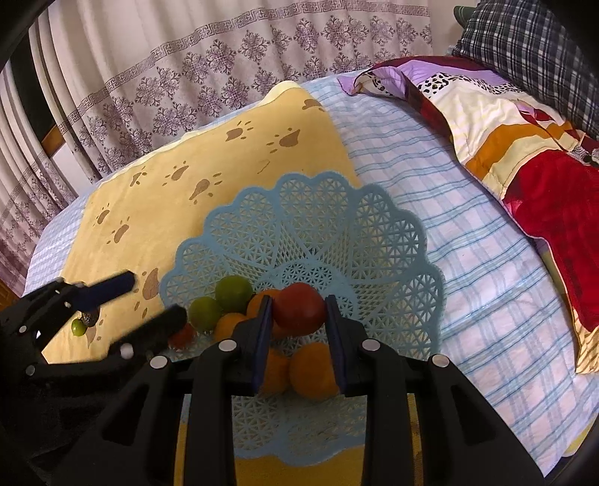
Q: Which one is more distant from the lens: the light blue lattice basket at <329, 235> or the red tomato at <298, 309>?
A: I'd go with the light blue lattice basket.
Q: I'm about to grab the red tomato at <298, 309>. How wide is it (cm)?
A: Around 2.6 cm, I'd say.
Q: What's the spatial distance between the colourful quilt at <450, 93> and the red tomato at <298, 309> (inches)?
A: Close to 13.0 in.
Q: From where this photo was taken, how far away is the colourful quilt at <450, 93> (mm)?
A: Somewhere near 208 mm.
